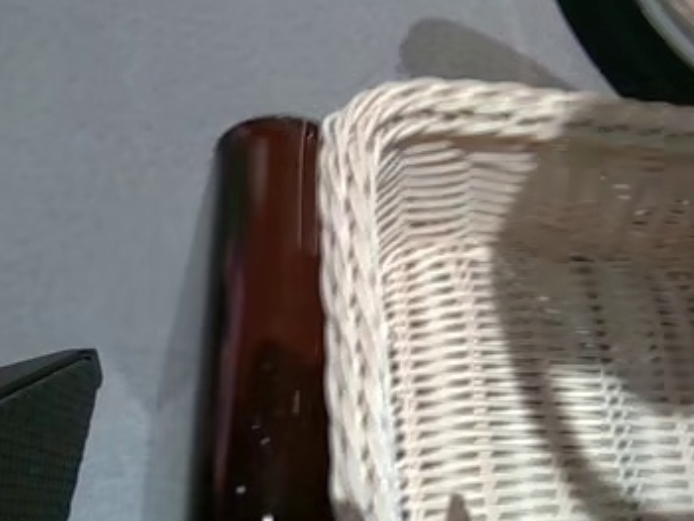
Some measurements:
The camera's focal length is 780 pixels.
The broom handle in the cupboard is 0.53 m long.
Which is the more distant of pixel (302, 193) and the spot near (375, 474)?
Pixel (302, 193)
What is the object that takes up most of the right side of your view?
It is a white woven basket.
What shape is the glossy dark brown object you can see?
It is long and cylindrical, like a tube or the body of a bottle.
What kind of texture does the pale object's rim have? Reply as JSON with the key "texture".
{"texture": "braided"}
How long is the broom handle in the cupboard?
0.53 m
